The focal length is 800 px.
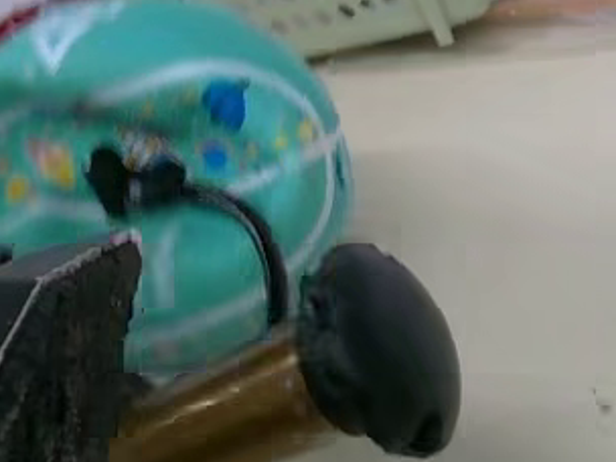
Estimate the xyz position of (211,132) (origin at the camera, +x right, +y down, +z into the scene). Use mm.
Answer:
(-37, -38, 310)

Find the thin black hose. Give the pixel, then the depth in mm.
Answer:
[266,250], 300 mm

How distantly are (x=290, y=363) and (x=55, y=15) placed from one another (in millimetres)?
220

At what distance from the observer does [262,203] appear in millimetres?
304

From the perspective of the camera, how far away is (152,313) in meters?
0.307

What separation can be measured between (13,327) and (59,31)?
0.282 metres

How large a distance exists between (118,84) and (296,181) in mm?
82

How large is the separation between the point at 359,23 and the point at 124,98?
337 mm

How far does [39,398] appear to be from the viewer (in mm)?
71

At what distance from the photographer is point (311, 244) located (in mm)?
314

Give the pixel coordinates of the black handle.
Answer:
[375, 345]

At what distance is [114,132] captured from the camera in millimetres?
328

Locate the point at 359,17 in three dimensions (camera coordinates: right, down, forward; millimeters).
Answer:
(40, -166, 610)

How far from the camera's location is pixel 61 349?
0.077 m

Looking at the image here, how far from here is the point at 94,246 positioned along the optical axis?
90 millimetres

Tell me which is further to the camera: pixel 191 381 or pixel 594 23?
pixel 594 23

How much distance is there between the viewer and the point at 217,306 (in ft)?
1.009

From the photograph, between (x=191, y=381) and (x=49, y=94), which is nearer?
(x=191, y=381)
